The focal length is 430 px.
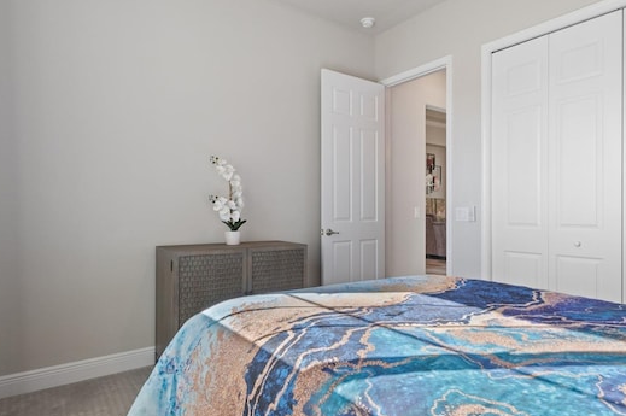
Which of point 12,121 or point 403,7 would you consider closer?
point 12,121

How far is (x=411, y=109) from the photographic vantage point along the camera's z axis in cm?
461

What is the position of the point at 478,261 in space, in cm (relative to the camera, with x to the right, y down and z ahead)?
(126, 40, 319)

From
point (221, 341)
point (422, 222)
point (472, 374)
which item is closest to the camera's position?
point (472, 374)

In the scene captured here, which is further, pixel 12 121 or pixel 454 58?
pixel 454 58

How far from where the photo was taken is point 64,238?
2.65 meters

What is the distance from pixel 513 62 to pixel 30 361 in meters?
3.65

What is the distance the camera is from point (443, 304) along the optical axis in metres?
1.30

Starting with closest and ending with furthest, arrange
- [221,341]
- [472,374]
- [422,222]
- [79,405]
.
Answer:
[472,374] → [221,341] → [79,405] → [422,222]

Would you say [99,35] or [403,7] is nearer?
[99,35]

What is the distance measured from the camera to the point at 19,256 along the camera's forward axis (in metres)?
2.51

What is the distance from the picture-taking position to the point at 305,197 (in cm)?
369

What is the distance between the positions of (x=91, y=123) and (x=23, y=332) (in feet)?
4.26

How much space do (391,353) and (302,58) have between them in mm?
3248

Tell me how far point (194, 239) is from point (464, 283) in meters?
2.05

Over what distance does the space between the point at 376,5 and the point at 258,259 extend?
232cm

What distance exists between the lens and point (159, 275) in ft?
9.37

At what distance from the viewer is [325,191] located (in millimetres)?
3641

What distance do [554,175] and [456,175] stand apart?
73 cm

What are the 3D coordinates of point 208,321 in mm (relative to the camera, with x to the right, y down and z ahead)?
(-309, 336, 1268)

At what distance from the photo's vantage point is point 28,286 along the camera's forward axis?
2532mm

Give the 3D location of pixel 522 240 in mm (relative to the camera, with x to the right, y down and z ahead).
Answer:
(1478, 229, 2940)

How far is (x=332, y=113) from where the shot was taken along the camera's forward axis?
3671 mm
